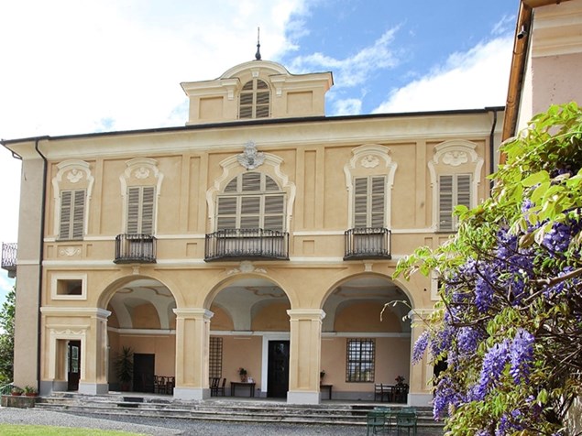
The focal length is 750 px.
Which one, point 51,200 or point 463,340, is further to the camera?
point 51,200

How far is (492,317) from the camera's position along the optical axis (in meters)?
5.17

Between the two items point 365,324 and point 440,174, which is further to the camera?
point 365,324

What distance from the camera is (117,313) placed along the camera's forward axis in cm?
2469

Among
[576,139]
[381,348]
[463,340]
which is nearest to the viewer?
[576,139]

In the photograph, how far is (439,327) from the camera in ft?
23.3

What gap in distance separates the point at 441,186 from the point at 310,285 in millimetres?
4238

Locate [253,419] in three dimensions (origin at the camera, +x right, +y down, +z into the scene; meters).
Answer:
(-0.92, 4.93, 18.37)

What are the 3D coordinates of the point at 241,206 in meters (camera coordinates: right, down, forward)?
(-1.34, -0.31, 20.24)

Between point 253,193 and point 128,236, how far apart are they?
3.68m

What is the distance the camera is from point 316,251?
19647mm

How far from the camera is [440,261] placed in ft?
17.8

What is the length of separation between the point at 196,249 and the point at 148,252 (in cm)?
136

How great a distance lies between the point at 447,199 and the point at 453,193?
195mm

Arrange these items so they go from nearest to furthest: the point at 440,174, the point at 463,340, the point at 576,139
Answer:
1. the point at 576,139
2. the point at 463,340
3. the point at 440,174

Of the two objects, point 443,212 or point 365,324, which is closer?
point 443,212

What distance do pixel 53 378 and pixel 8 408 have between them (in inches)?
56.2

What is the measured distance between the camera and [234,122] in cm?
2074

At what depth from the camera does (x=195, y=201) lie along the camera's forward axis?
67.6 ft

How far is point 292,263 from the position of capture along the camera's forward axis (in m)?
19.7

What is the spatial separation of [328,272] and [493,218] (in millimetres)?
15029

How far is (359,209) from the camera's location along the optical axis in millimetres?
19577

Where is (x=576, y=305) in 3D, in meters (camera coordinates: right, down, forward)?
(1.55, 0.48, 4.09)
